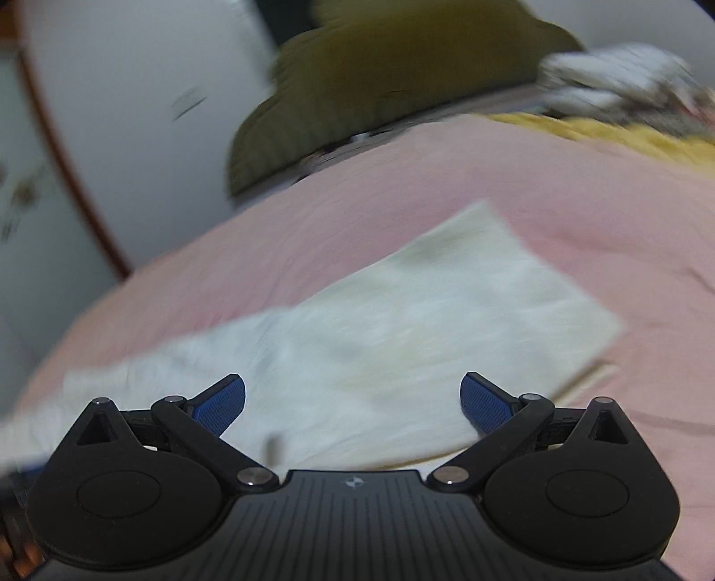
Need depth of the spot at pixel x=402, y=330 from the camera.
As far as I can tell, the spot at pixel x=402, y=330 is 0.208 m from the camera.
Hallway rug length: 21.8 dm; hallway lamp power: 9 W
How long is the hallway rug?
21.8 dm
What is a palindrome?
A palindrome is a word or phrase that reads the same forwards and backwards.
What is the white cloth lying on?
A pink bed cover
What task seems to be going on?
Folding or arranging fabric
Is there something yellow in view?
Yes, there is yellow fabric at the upper right.
